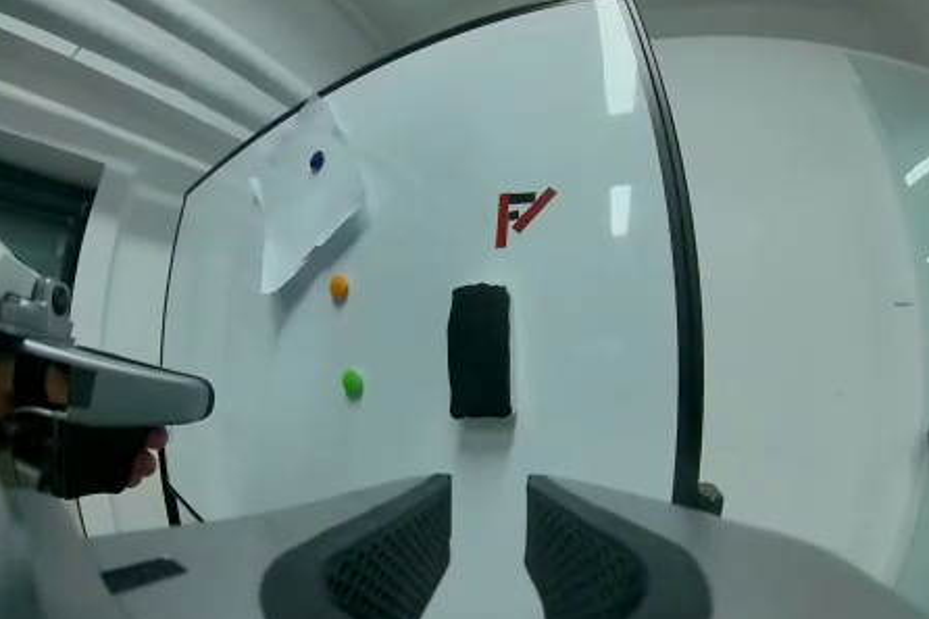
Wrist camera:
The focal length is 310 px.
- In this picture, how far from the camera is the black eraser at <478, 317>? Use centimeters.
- ~26.2 cm.
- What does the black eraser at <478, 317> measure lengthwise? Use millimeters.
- ~110 mm.
